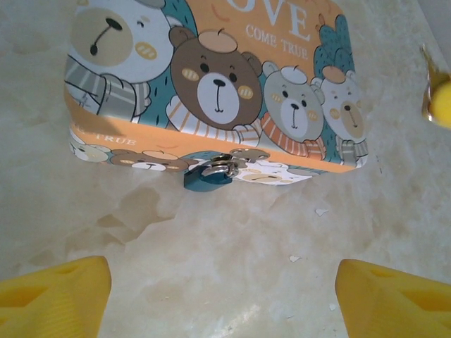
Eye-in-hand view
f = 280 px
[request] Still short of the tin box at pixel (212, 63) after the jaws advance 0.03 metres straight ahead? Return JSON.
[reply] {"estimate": true}
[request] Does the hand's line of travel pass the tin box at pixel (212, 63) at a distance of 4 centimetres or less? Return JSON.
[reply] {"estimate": false}
